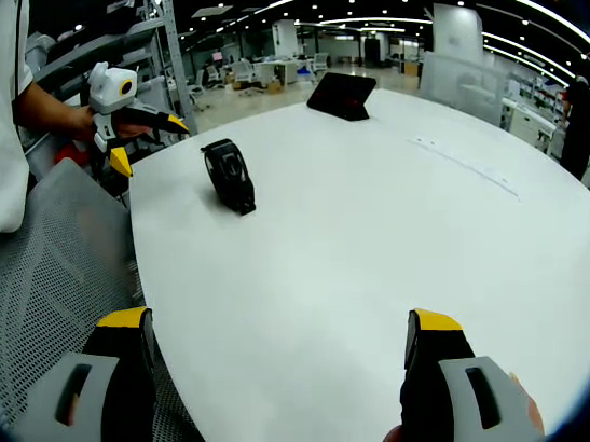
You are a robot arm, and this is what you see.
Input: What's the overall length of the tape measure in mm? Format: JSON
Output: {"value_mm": 107}
